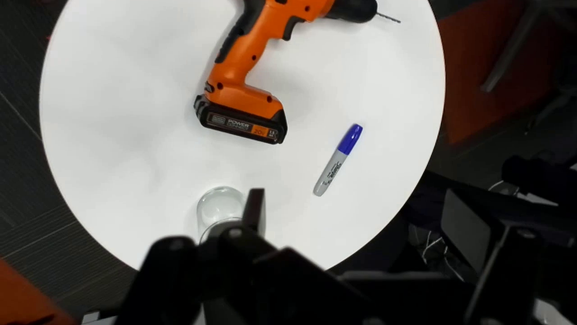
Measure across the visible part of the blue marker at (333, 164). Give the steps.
Real size ≈ 13.4 cm
Endpoints: (316, 194), (358, 125)
Size in the image = √((358 - 316)² + (194 - 125)²) = 81 px
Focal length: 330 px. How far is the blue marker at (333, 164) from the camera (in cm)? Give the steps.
Distance = focal length × real size / size in the image = 330 × 13.4 / 81 = 54.6 cm
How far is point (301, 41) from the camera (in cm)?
44.9
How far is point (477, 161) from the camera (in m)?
1.695
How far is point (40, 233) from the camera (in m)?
1.176
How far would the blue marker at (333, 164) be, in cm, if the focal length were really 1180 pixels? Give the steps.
Distance = focal length × real size / size in the image = 1180 × 13.4 / 81 = 195.2 cm
